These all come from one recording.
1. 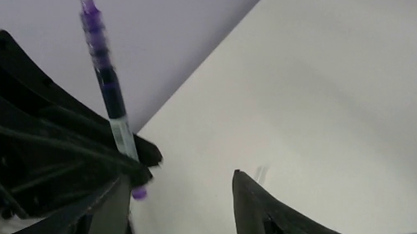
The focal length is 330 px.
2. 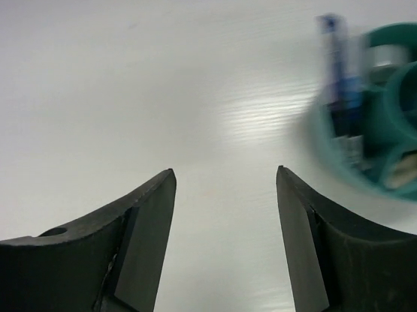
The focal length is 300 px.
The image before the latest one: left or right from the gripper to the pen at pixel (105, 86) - left
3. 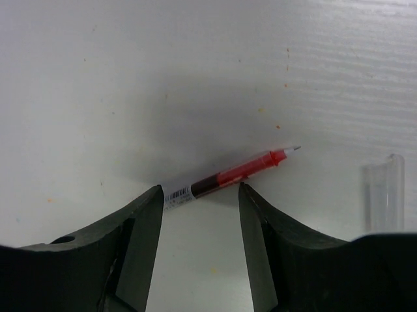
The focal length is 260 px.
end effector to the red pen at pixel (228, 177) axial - 0.5 cm
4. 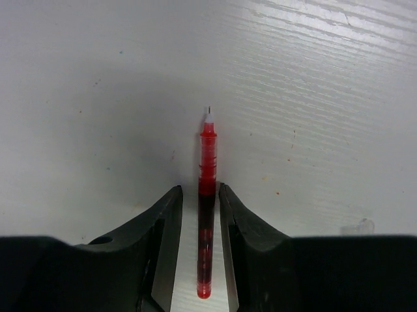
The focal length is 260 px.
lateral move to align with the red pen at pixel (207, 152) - right 0.4 cm
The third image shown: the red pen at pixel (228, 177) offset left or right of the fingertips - right 1.6 cm
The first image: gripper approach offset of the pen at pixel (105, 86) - 3.4 cm
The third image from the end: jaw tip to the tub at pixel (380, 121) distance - 15.0 cm
